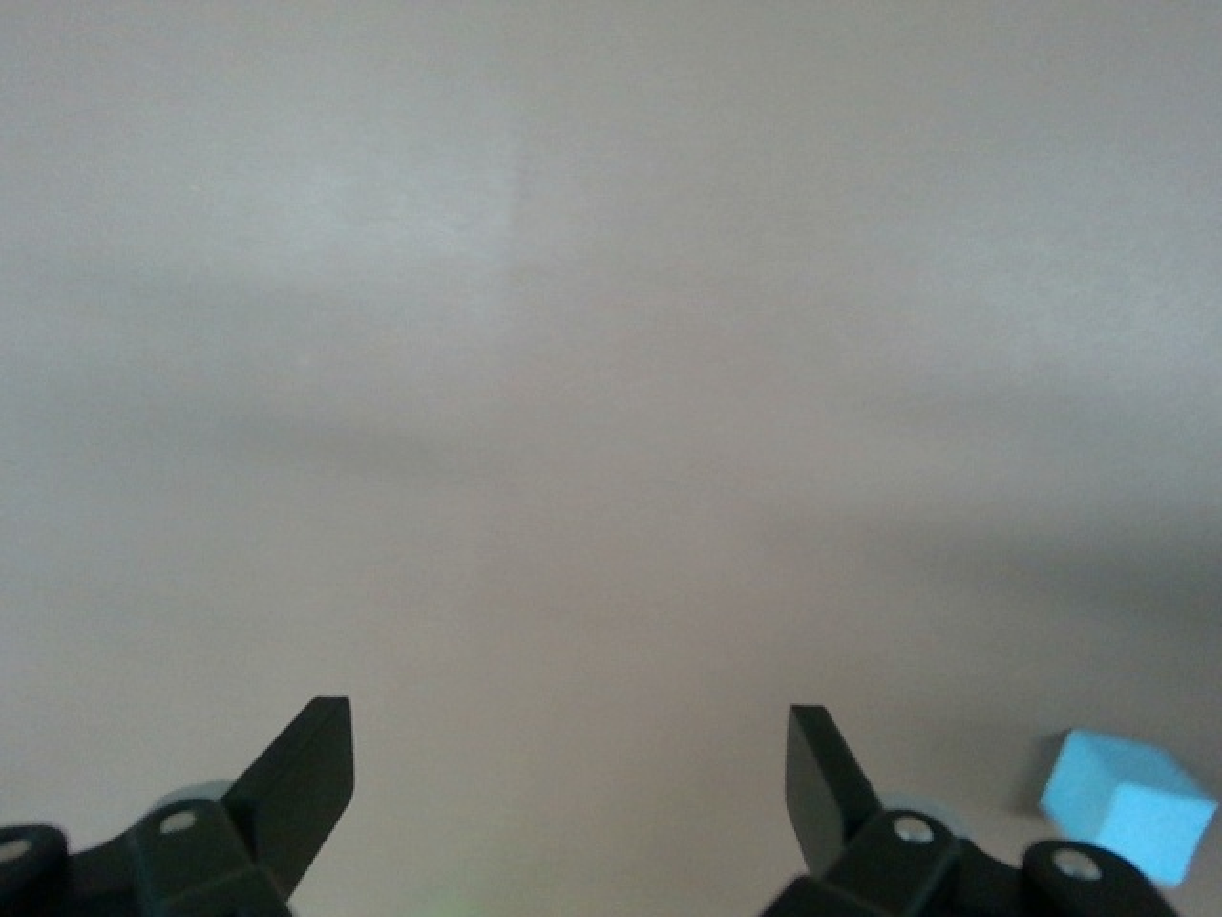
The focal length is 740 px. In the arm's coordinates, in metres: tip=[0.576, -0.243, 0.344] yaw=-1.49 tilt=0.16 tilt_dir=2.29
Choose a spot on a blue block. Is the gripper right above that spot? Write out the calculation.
Blue block: pixel (1117, 793)
Going straight down, the gripper lands at: (666, 466)
Error right in the picture ≈ 0.273 m
Error up in the picture ≈ -0.185 m
Picture right, in the arm's axes = (cos(yaw), sin(yaw)) = (cos(-1.49), sin(-1.49)) = (0.081, -0.997)
Picture up, in the arm's axes = (-sin(yaw), cos(yaw)) = (0.997, 0.081)
Move = error right × picture right + error up × picture up = 0.273 × (0.081, -0.997) + (-0.185) × (0.997, 0.081) = (-0.162, -0.287) m
Target = tip + move = (0.576, -0.243) + (-0.162, -0.287) = (0.414, -0.530) m
Distance to move = √((-0.162)² + (-0.287)²) = 0.330 m
Lined up (within 0.02 m)? 0.330 ≥ 0.02, so no
